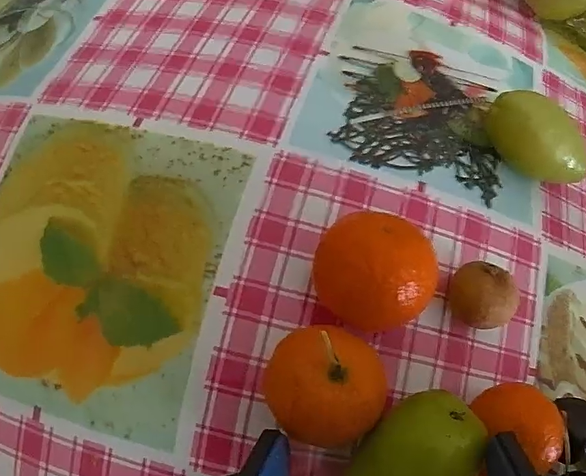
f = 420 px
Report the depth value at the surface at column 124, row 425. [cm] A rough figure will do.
Looks like 13 cm.
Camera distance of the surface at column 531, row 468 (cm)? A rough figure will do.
It's 8 cm away.
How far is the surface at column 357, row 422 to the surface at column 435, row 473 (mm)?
~27 mm
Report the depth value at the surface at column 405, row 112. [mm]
Around 187 mm.
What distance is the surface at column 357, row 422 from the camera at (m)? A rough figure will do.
Roughly 0.11 m.
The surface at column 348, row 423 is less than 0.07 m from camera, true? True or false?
False.
